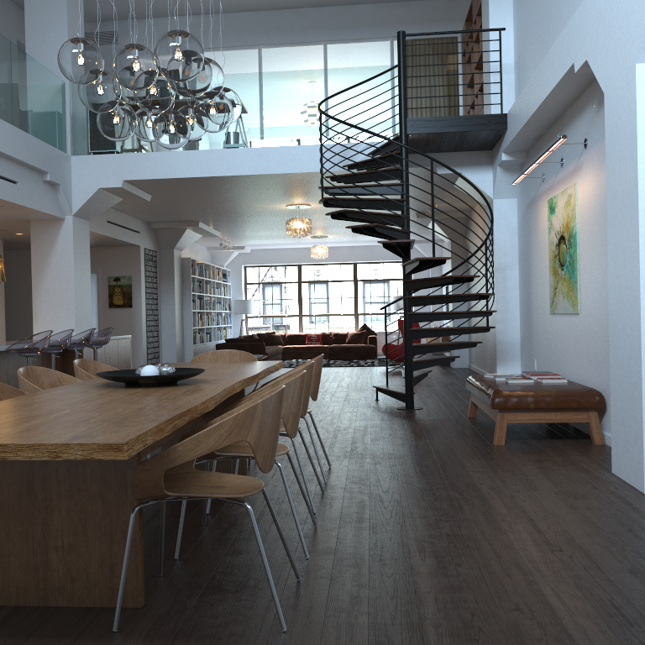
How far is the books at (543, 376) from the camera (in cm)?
706.9
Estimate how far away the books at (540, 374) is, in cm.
738.5
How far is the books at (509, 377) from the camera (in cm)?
706.2
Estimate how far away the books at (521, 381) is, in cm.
679.3
